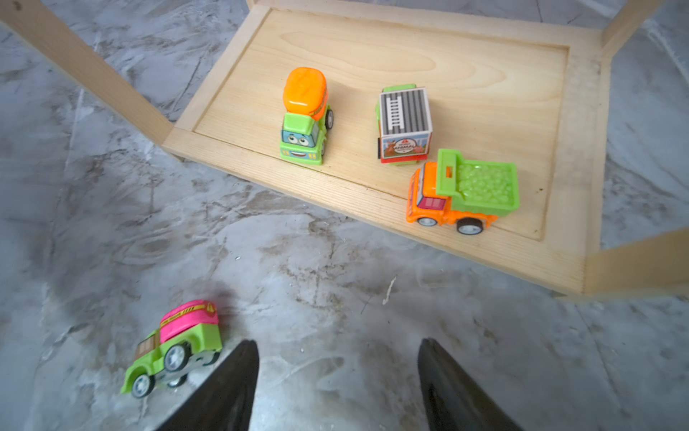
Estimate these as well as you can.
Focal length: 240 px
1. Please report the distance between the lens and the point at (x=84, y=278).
about 19.1 centimeters
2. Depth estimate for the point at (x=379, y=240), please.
about 16.7 centimeters
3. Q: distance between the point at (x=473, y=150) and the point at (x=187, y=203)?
about 22.0 centimeters
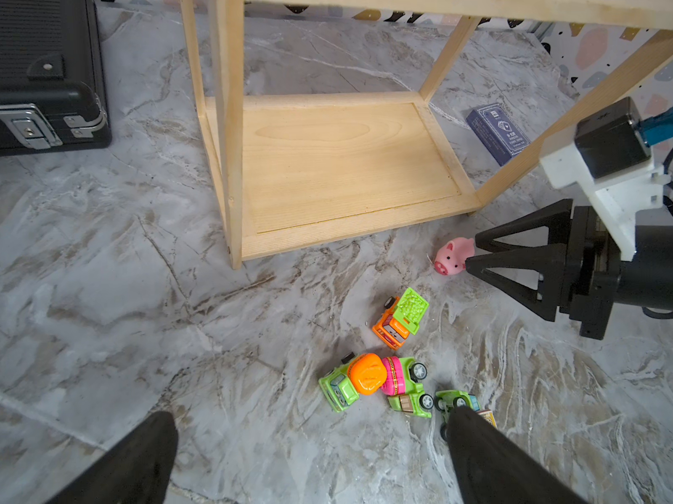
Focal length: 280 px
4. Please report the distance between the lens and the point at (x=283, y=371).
about 23.9 centimeters
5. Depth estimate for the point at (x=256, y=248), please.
about 25.1 centimeters
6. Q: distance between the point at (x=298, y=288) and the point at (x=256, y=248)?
about 5.5 centimeters
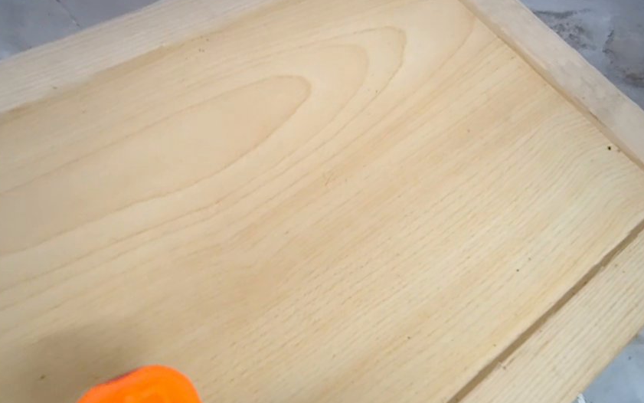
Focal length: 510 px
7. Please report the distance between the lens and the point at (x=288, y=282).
about 15.0 centimeters
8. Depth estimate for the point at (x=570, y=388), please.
about 14.9 centimeters
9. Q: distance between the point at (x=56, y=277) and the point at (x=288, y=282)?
about 6.5 centimeters
